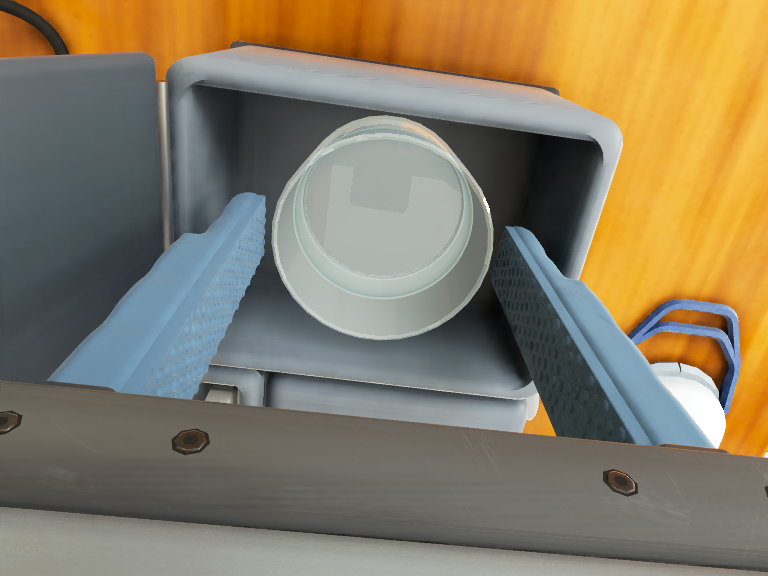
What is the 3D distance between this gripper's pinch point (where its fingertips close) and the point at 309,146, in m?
0.065

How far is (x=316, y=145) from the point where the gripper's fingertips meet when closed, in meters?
0.063

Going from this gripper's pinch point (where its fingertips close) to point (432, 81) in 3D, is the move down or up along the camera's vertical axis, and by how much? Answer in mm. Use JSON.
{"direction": "up", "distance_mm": 59}

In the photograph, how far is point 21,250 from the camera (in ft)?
0.413

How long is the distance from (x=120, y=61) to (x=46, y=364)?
0.276ft

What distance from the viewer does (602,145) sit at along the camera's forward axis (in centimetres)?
17.6

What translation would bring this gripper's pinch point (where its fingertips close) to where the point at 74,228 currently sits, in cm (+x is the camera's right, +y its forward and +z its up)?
(-8.1, -6.5, -0.3)

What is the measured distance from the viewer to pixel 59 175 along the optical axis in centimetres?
13.3

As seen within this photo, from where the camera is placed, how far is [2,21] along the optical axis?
24.2 centimetres

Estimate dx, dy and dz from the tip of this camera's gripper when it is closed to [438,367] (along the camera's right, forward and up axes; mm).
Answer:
(23, 16, -52)

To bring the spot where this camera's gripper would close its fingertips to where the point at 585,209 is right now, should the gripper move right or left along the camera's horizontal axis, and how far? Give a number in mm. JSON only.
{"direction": "right", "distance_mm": 70}

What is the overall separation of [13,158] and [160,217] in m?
0.064

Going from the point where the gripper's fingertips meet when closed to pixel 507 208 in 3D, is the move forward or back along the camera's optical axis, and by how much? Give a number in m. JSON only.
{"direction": "forward", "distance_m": 0.045}

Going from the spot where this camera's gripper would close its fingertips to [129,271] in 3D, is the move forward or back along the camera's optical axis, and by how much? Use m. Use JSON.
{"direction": "back", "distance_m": 0.037}

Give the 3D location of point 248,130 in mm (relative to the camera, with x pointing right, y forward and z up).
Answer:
(-60, 238, 70)

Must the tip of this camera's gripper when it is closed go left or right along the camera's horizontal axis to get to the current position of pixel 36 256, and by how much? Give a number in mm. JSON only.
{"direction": "left", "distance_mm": 84}

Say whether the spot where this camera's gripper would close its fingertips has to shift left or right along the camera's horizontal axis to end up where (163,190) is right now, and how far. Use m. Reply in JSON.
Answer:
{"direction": "left", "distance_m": 0.073}

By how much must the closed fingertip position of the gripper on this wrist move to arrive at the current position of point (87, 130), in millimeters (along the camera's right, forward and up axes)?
(-76, -68, 22)

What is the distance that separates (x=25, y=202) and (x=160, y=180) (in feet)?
0.187

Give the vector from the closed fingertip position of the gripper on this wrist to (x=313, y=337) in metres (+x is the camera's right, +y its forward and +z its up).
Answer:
(-0.030, 0.024, -0.040)
